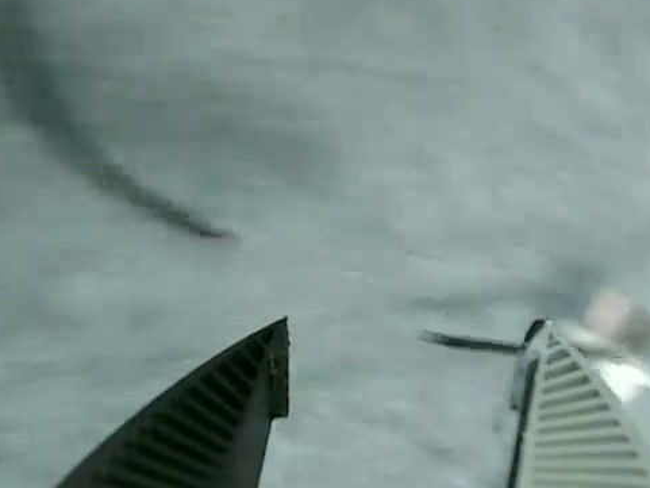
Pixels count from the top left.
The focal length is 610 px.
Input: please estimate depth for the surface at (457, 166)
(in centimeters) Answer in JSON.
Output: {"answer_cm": 17.1}
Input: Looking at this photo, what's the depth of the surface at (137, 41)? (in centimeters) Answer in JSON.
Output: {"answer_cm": 17.0}
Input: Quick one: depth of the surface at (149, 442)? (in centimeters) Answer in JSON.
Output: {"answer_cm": 9.1}
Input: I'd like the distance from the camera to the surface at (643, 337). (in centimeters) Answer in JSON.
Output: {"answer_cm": 17.9}
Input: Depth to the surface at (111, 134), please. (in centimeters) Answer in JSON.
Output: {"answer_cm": 17.7}
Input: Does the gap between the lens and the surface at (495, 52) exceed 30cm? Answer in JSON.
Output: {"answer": false}
